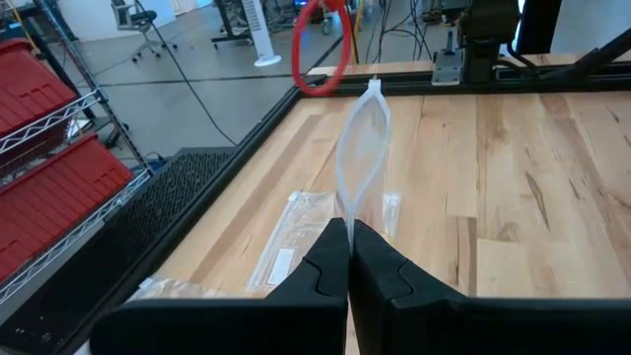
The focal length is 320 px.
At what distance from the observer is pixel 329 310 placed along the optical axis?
1.36 inches

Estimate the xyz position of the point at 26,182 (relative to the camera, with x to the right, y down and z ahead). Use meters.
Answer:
(-0.929, 0.007, 1.005)

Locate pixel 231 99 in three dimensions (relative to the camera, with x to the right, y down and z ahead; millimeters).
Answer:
(-804, -755, 2952)

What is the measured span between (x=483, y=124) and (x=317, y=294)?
535 mm

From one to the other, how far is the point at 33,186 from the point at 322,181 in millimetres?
1072

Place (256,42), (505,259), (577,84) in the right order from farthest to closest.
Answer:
1. (256,42)
2. (577,84)
3. (505,259)

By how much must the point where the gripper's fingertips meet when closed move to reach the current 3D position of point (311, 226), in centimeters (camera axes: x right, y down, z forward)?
(-1.9, 3.9, 29.7)

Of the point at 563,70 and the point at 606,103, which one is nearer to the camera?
the point at 606,103

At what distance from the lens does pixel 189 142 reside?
7.952ft

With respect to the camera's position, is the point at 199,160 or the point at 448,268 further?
the point at 199,160

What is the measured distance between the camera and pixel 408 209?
39.7 centimetres

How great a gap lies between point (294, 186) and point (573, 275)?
338mm

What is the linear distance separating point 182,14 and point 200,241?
19.524 ft

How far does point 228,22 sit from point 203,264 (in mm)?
4543

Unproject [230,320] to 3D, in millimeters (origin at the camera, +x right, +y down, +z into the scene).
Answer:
(-10, 15, 35)

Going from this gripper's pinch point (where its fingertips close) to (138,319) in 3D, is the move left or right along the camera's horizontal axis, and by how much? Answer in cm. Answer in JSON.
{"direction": "left", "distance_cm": 3.0}

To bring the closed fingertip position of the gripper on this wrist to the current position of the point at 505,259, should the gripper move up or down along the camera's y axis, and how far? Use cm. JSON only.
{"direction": "down", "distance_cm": 6.0}

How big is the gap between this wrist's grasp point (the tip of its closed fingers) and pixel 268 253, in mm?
291

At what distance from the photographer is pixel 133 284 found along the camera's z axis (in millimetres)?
371

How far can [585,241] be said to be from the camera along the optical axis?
1.042 ft

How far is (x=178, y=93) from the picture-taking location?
11.013 ft

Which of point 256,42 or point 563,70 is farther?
point 256,42

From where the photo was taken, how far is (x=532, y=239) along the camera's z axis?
0.33m

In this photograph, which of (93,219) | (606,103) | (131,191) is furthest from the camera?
(131,191)

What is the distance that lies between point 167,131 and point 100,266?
2258 millimetres

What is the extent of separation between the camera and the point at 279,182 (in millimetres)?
494

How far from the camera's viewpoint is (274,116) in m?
0.65
